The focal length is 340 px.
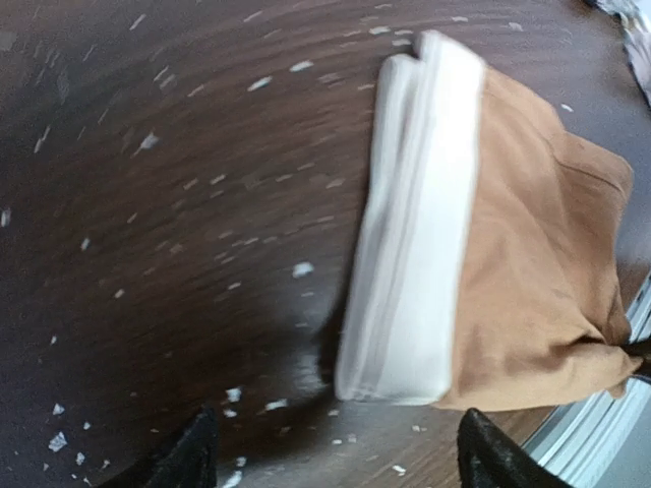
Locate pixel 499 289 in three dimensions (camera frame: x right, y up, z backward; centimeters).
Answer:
(7.4, -1.6, -14.1)

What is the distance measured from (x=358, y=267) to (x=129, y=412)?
9.8 centimetres

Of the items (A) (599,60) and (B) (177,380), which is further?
(A) (599,60)

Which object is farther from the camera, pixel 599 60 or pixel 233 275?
pixel 599 60

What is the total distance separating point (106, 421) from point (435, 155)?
15.8 cm

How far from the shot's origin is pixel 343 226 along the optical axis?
0.125 meters

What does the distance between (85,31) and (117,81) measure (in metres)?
0.031

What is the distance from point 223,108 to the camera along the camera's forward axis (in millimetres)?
109

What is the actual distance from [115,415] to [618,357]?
9.67 inches

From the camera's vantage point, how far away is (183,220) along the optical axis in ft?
0.342

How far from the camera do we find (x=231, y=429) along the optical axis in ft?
0.352

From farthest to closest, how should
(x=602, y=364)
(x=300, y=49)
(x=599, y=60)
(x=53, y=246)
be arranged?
(x=599, y=60) → (x=602, y=364) → (x=300, y=49) → (x=53, y=246)

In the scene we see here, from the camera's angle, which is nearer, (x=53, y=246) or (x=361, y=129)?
(x=53, y=246)

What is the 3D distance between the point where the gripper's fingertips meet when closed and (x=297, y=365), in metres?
0.031

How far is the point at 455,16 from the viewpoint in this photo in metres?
0.154

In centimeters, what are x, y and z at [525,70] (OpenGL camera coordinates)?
(12.2, 11.8, -17.5)

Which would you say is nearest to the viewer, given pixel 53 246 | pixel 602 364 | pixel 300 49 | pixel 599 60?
pixel 53 246

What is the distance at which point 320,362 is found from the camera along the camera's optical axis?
0.395 feet

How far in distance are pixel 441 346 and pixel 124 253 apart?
0.118m

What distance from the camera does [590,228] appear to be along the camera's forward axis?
0.165 m

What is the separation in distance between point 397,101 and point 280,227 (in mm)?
70

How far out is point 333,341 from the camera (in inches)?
4.82

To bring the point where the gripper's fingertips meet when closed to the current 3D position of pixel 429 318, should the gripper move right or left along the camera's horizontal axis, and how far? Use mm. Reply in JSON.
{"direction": "right", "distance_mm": 34}

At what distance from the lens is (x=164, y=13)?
0.099 m

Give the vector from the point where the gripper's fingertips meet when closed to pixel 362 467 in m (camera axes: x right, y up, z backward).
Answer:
(0.011, -0.038, -0.032)

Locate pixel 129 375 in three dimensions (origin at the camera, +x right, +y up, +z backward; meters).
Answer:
(-0.068, -0.040, -0.095)

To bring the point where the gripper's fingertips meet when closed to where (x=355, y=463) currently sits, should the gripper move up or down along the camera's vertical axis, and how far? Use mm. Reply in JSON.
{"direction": "down", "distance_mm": 35}
